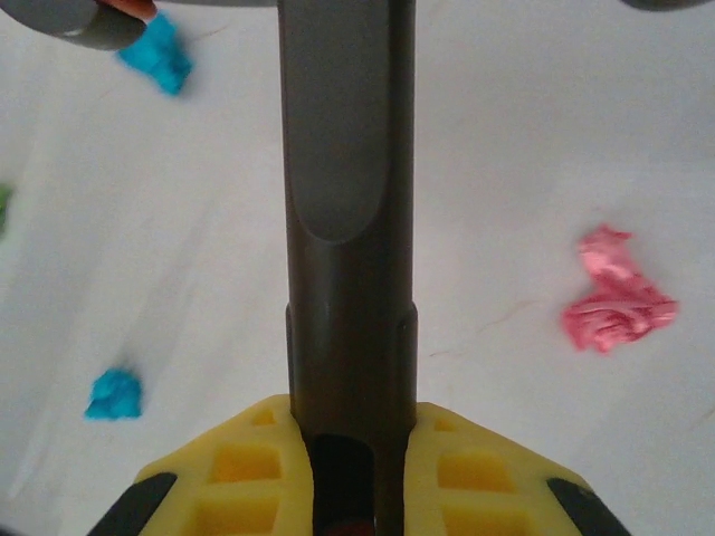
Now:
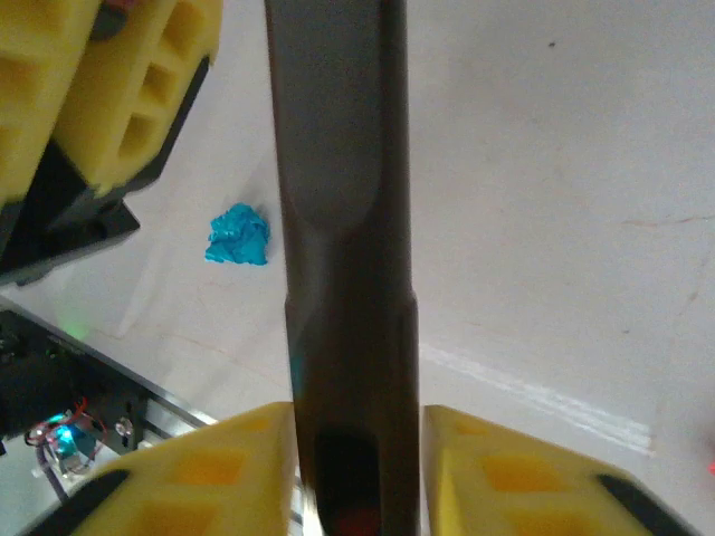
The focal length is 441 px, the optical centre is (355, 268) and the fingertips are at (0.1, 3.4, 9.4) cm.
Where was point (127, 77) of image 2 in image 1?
out of view
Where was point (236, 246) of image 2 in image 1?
[112, 404]
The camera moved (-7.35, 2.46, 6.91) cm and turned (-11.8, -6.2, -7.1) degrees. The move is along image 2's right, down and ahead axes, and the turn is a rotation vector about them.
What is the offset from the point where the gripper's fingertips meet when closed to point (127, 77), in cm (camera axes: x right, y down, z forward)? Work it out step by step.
Same point in image 1: out of view, so can't triangulate
Estimated depth ~ 8.1 cm
Right of the camera = (x - centre x) * depth / focal length = (127 - 355) * 8.1 / 441 = -4.2 cm
Down from the camera = (y - centre y) * depth / focal length = (77 - 268) * 8.1 / 441 = -3.5 cm
Offset = (right, down, depth) - fingertips = (-4.2, -3.5, 8.1) - (0.1, 3.4, 9.4) = (-4.3, -6.9, -1.3) cm
Would the fingertips close on that exact spot? no
